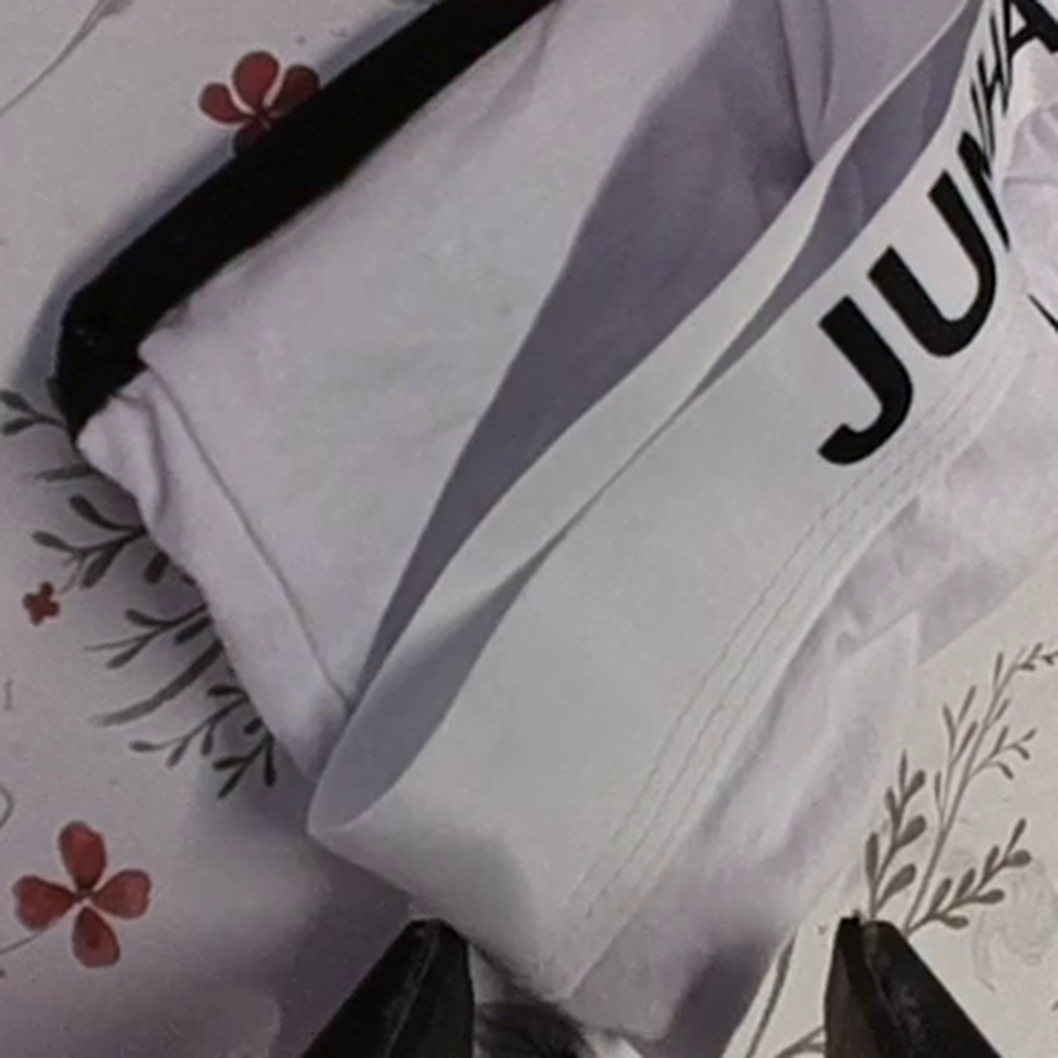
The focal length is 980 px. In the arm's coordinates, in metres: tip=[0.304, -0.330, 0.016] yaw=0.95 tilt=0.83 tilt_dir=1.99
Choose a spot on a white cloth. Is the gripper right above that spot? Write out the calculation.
White cloth: pixel (641, 513)
Spot straight below the gripper: (652, 965)
Offset right in the picture ≈ -0.003 m
Offset up in the picture ≈ 0.048 m
Picture right, in the arm's axes = (cos(yaw), sin(yaw)) = (cos(0.95), sin(0.95)) = (0.582, 0.813)
Picture up, in the arm's axes = (-sin(yaw), cos(yaw)) = (-0.813, 0.582)
Move = offset right · picture right + offset up · picture up = -0.003 · (0.582, 0.813) + 0.048 · (-0.813, 0.582) = (-0.041, 0.025) m
Goal = tip + move = (0.304, -0.330) + (-0.041, 0.025) = (0.263, -0.305) m
Distance to move = √((-0.041)² + 0.025²) = 0.048 m
Lined up (within 0.02 m)? 0.048 ≥ 0.02, so no
